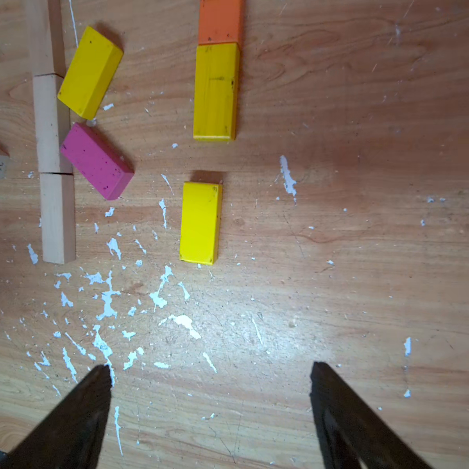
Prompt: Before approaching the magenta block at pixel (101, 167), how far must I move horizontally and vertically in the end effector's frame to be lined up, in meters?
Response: It's 0.094 m left and 0.033 m up in the gripper's frame.

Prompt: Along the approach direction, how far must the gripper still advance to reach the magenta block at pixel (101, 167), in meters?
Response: Roughly 0.152 m ahead of the tips.

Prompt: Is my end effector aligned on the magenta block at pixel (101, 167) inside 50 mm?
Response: Nope

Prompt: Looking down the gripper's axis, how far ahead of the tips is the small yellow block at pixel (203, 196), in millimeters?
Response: 125 mm forward.

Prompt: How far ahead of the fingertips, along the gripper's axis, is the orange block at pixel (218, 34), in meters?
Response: It's 0.156 m.

